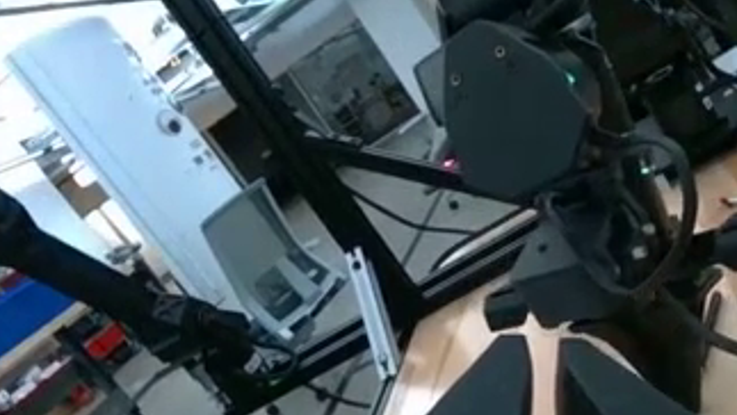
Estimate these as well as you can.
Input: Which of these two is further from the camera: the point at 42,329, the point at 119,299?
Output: The point at 42,329
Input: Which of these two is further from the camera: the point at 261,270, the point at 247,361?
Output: The point at 261,270
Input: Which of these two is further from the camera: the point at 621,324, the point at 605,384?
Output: The point at 621,324
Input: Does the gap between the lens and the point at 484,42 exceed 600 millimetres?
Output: No
